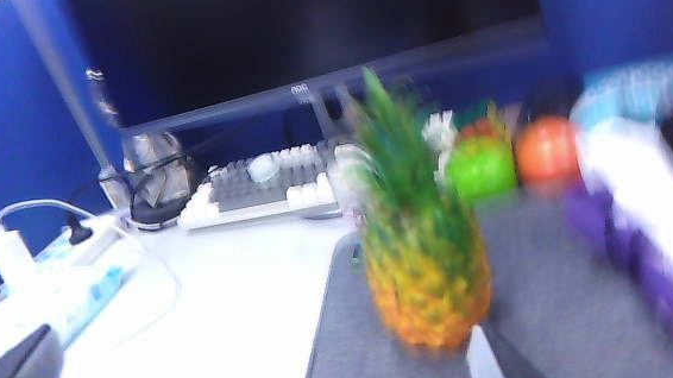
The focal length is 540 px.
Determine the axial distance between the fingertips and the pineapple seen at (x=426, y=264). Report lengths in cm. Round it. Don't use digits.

Twenty-three centimetres

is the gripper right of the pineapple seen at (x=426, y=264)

No

